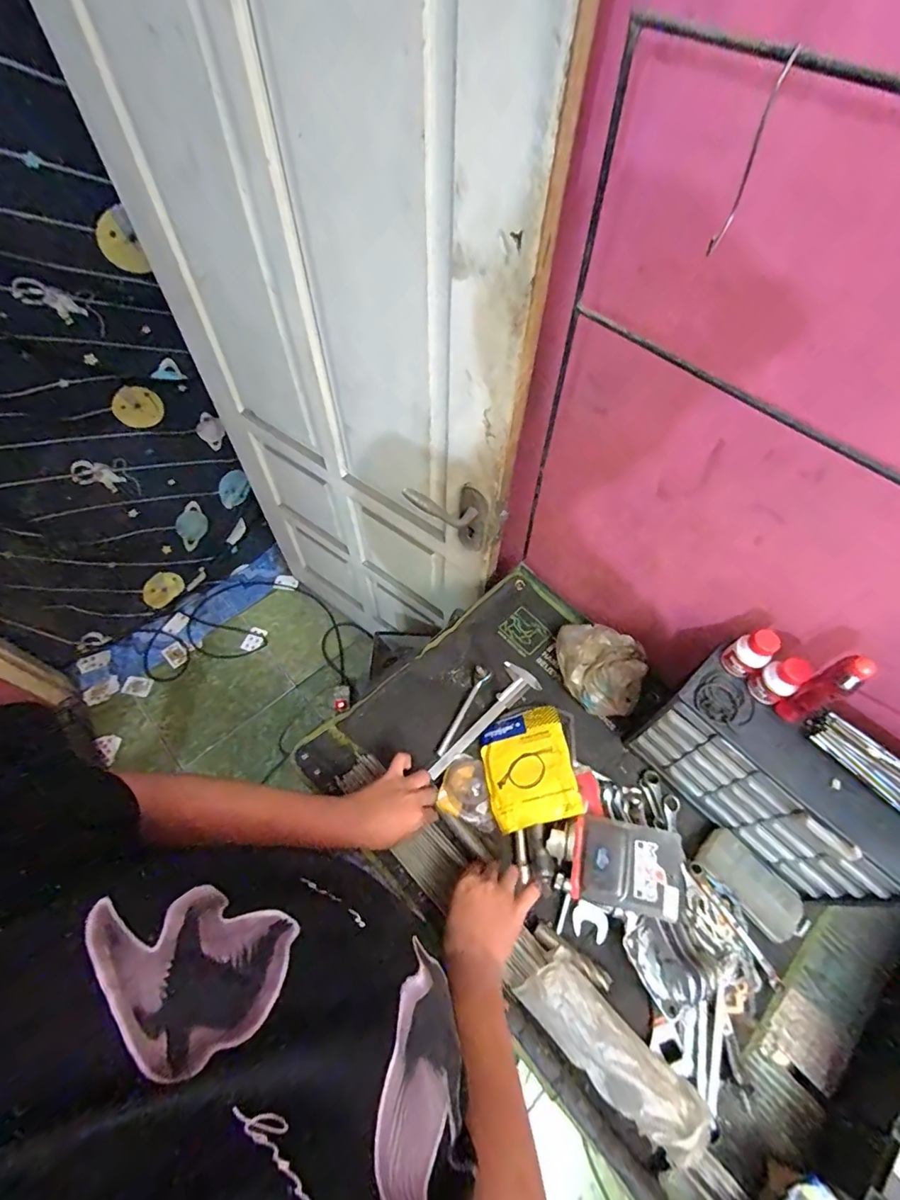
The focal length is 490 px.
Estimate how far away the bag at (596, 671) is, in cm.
78.7
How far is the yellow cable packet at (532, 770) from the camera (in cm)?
72.2
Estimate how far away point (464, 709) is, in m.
0.786
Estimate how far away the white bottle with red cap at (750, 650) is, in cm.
58.8
